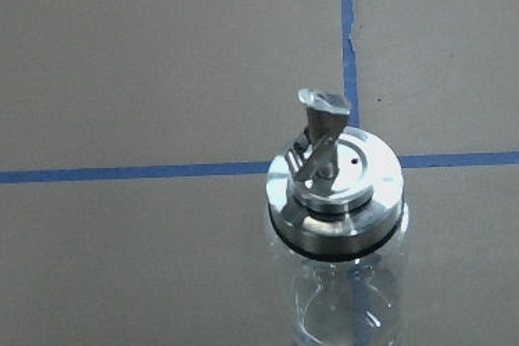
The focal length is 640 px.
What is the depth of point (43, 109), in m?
0.483
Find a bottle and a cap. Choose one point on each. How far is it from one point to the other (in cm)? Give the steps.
Bottle: at (336, 217), depth ≈ 22.8 cm
Cap: at (336, 178), depth ≈ 22.7 cm
Gap across the image ≈ 1.4 cm
Depth gap = 22.8 − 22.7 = 0.1 cm
Straight-line distance = √(gap across the image² + depth gap²) = √(1.4² + 0.1²) = 1.4 cm
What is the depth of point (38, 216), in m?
0.427
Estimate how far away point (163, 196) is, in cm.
43.4
